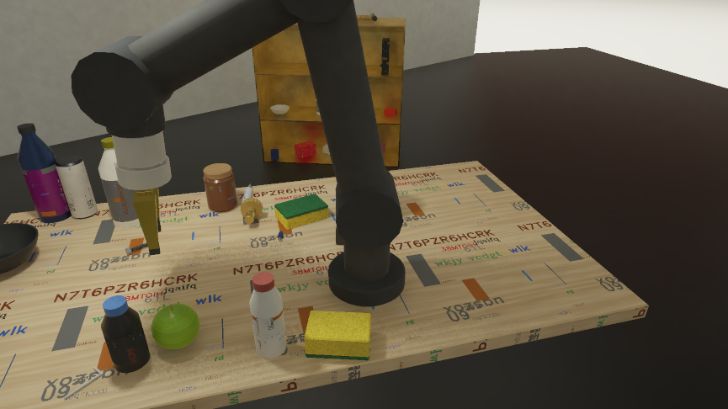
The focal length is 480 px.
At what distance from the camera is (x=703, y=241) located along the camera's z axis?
2.20 meters

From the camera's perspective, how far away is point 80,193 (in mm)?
1051

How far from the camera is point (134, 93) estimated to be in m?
0.64

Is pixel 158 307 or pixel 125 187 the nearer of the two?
pixel 125 187

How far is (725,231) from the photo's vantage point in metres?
2.27

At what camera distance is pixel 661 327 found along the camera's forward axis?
1712 mm

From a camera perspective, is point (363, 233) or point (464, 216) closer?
point (363, 233)

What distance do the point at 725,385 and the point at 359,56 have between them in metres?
1.58

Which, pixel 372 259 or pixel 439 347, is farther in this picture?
pixel 372 259

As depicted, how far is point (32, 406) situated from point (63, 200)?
1.795 ft

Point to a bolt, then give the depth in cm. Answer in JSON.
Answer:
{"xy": [251, 209], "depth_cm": 105.4}

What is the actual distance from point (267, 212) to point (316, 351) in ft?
1.52

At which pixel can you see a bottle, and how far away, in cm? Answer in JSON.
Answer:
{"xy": [41, 176], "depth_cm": 101.4}

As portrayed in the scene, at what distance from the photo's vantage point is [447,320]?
80.2 centimetres

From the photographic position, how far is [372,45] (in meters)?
2.83

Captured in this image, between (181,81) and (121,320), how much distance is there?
0.34m

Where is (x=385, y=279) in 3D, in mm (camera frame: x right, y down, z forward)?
(38, 130, 839)

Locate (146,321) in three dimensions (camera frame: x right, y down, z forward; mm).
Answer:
(-356, 193, 793)

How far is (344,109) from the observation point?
0.69 m
